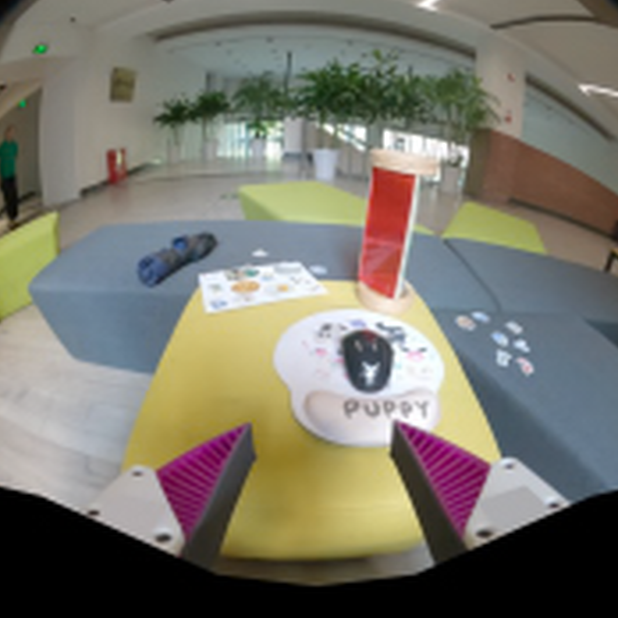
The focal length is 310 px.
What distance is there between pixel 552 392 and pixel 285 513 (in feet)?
1.57

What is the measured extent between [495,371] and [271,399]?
377mm

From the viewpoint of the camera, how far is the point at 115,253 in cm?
77.6

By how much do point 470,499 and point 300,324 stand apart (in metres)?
0.39

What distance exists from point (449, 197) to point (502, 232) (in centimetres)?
327.9

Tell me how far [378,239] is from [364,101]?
3839mm

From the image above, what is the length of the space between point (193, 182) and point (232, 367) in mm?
4063

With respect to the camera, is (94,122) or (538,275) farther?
(94,122)

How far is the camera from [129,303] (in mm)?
655

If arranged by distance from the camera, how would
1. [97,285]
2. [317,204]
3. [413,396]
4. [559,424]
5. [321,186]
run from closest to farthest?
[413,396] < [559,424] < [97,285] < [317,204] < [321,186]

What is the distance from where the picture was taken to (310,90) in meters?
3.27

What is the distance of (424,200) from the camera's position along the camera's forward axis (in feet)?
11.59

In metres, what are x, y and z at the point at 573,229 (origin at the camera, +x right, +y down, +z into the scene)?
(4.606, -1.381, 3.752)

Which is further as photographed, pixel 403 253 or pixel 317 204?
pixel 317 204

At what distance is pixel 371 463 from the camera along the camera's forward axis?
10.96 inches

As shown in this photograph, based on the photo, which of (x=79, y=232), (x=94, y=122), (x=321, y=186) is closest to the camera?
(x=321, y=186)

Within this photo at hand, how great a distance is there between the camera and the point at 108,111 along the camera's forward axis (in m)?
3.53

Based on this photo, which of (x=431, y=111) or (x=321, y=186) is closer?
(x=321, y=186)

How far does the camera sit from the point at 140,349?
788 millimetres

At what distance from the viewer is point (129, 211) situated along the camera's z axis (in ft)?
8.79

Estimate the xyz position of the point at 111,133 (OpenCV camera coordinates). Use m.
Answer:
(-3.416, -2.991, 3.840)

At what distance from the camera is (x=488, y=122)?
11.081 ft

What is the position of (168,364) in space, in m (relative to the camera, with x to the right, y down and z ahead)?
(-0.187, 0.073, 0.380)
